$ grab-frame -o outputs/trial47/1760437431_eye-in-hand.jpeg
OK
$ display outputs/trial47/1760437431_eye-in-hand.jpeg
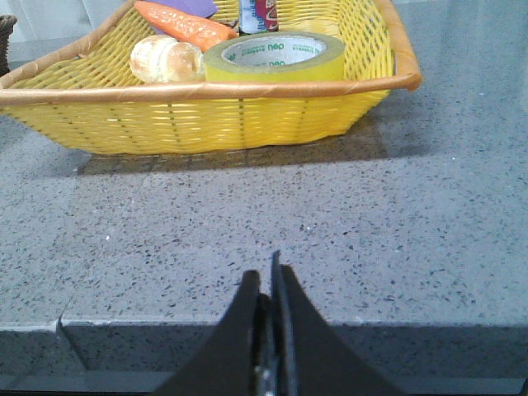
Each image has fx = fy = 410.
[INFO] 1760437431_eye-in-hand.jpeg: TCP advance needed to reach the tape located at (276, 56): 284 mm
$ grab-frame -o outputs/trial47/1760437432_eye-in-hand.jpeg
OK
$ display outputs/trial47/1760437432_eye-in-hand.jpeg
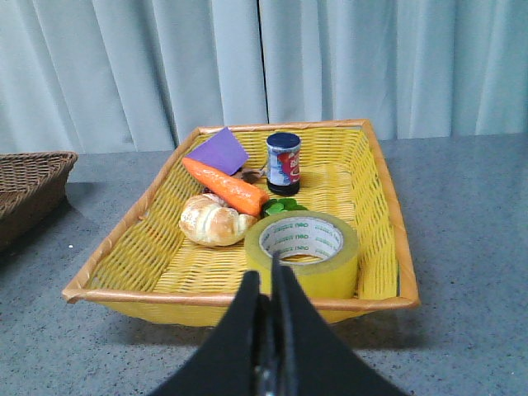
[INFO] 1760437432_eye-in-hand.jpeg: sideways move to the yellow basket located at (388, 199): right: 125 mm
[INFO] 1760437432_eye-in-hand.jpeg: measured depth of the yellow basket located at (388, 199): 419 mm
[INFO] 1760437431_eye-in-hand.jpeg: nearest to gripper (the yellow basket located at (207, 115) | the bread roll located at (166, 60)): the yellow basket
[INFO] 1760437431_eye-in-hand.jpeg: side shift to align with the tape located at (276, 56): right: 9 mm
